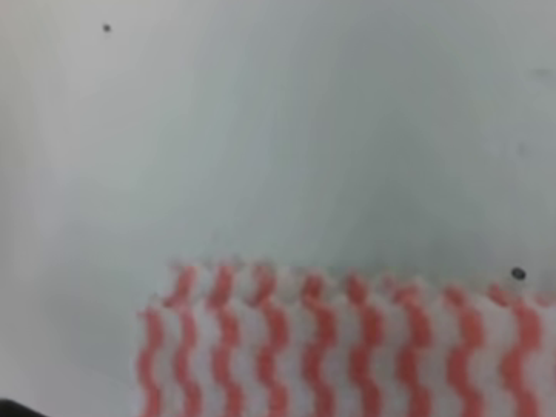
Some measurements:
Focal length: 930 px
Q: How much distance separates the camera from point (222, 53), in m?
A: 0.321 m
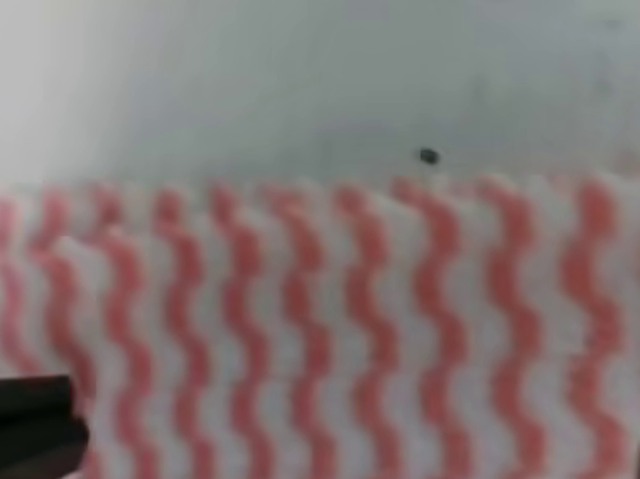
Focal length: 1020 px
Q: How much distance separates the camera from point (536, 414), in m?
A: 0.200 m
